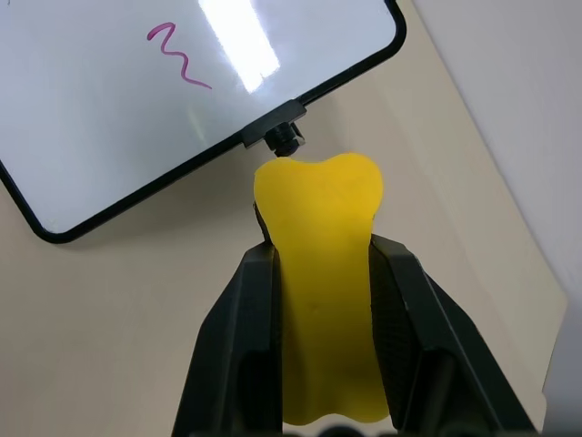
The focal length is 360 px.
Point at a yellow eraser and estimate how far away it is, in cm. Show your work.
Position in the image: (317, 254)
Opposite edges: (318, 162), (324, 414)
Size in the image = sqrt((324 - 318)**2 + (414 - 162)**2) = 252 px
Actual size ~ 6.5 cm
Distance from the camera = focal length * actual size / size in the image = 360 * 6.5 / 252 = 9.3 cm
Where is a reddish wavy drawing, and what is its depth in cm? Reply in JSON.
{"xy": [185, 61], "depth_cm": 15.9}
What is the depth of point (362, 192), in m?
0.098
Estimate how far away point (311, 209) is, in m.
0.092
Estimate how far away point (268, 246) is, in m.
0.091
